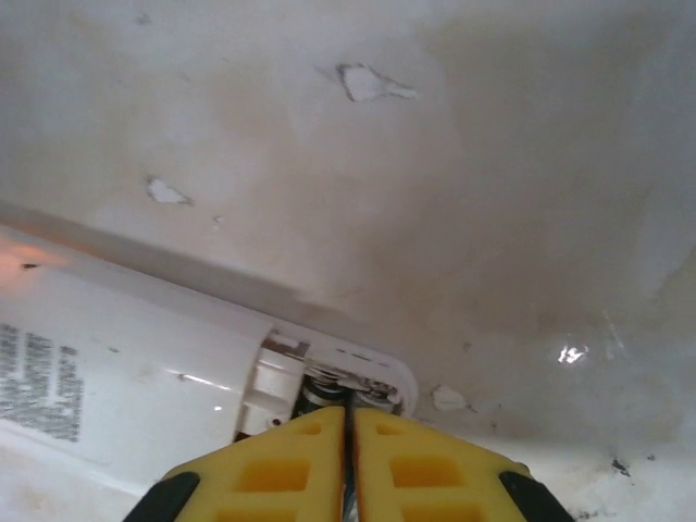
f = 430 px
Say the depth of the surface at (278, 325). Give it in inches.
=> 3.9 inches
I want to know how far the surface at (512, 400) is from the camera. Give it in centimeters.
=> 9.8 centimeters
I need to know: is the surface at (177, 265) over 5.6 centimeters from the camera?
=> yes
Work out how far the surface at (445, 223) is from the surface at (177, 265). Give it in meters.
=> 0.064 meters
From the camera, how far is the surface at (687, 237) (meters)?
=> 0.083 meters
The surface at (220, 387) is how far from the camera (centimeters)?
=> 8.8 centimeters
